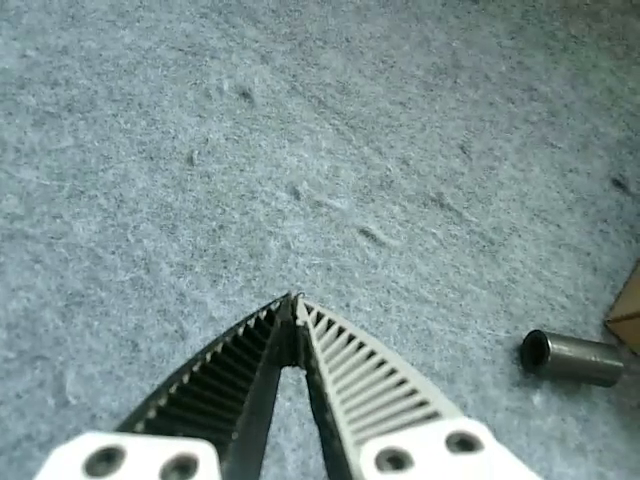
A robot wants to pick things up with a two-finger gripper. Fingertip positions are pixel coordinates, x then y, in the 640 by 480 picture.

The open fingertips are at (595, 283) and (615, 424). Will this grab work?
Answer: No

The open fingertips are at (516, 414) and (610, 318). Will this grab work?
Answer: No

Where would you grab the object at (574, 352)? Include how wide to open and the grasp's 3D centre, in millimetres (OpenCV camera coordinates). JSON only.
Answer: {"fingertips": [[562, 316], [566, 413]], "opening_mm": 40, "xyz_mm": [101, 51, 188]}

